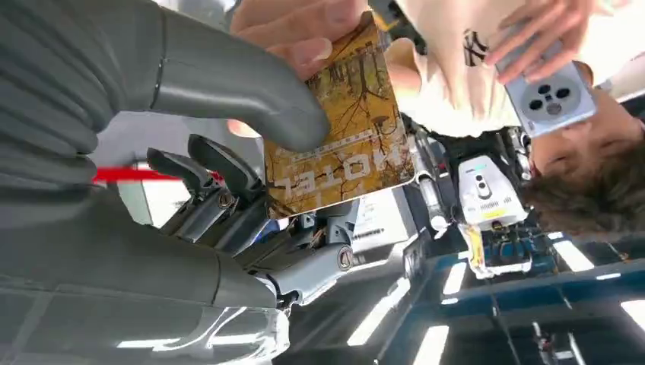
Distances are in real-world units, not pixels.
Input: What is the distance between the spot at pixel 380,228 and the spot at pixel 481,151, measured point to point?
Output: 5.6m.
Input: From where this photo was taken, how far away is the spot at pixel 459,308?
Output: 3.9m.
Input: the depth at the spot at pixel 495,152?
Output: 1.7m.
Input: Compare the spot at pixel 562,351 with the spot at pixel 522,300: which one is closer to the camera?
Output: The spot at pixel 562,351.
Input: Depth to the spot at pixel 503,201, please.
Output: 1.7m.
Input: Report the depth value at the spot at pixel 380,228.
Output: 7.2m.
